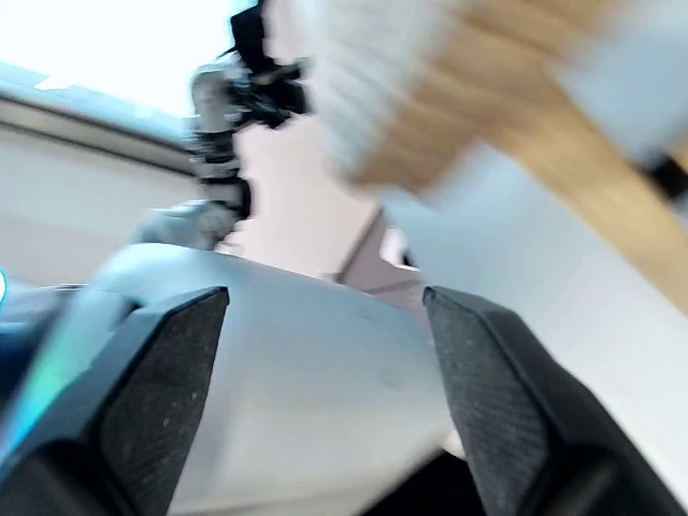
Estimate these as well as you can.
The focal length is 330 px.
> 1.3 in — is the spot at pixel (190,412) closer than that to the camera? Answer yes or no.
No
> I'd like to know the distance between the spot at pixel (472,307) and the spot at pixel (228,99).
My estimate is 44.6 cm.
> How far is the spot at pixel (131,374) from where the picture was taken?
Roughly 5.8 cm from the viewpoint.
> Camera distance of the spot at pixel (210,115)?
Roughly 42.4 cm.
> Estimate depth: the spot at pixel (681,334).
The depth is 17.3 cm.
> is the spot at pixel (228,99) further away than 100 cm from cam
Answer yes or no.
No
